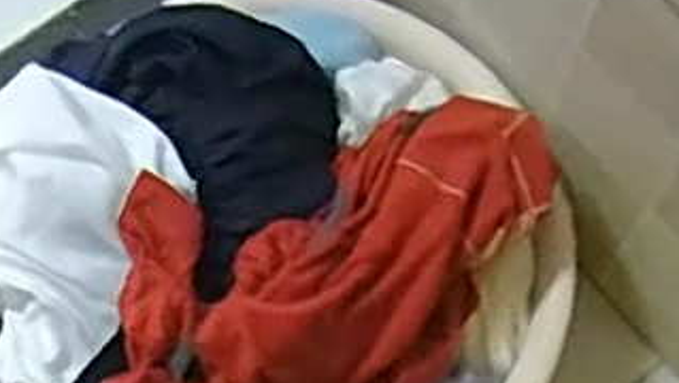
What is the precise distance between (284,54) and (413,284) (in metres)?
0.149

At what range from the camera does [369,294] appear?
644mm

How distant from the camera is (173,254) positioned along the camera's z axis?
26.26 inches

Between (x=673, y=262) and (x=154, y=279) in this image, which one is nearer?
(x=154, y=279)

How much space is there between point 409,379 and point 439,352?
20 millimetres

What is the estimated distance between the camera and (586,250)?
2.689ft

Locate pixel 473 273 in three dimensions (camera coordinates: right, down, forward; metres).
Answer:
(0.067, 0.041, 0.677)

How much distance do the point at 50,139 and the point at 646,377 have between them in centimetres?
39.2

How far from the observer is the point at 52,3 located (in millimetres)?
882

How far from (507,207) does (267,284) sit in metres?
0.130

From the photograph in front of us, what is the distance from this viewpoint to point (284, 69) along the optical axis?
2.334 feet

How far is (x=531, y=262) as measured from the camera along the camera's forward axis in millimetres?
725

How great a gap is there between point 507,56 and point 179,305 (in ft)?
0.801

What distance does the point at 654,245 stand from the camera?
734mm

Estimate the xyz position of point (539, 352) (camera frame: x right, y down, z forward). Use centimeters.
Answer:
(10.4, 8.4, 71.1)

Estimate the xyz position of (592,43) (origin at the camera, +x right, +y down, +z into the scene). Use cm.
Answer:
(12.3, -7.3, 66.5)

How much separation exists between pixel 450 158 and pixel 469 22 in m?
0.120

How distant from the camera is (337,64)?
0.768 m

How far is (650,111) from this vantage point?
2.171 feet
